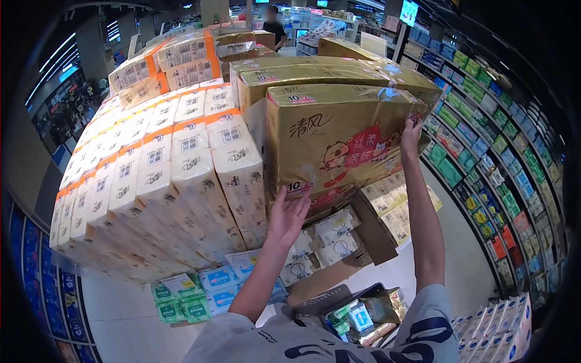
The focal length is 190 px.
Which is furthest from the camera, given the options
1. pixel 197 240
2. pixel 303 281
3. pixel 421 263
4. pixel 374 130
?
pixel 303 281

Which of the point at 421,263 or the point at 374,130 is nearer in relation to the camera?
the point at 421,263

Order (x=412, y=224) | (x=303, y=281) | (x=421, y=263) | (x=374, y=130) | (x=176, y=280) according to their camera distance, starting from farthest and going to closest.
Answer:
(x=303, y=281), (x=176, y=280), (x=374, y=130), (x=412, y=224), (x=421, y=263)

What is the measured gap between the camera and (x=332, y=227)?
2.461 feet

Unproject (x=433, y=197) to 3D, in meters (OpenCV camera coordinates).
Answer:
(0.736, 0.065, 0.774)

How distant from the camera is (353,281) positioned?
139.9 cm

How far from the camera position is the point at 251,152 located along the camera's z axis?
34.7 centimetres

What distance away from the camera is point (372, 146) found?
43.1 cm

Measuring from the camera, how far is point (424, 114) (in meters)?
0.68

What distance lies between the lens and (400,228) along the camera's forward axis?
0.66 meters

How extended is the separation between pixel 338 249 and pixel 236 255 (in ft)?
1.46

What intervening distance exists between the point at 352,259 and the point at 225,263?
64.9cm

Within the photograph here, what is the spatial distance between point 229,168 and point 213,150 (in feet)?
0.20

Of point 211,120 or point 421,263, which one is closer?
point 421,263

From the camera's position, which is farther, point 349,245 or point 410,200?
point 349,245

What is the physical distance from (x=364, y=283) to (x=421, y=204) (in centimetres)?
133.4

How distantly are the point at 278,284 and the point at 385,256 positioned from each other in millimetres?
485

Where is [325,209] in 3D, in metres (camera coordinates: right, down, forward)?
(0.138, 0.104, 0.769)

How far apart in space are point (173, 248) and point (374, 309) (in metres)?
1.12

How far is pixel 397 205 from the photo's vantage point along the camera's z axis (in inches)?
29.09

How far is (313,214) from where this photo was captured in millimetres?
751

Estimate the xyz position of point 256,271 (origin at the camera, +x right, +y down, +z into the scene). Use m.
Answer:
(-0.075, 0.181, 0.359)

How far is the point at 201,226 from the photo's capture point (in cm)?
43.2
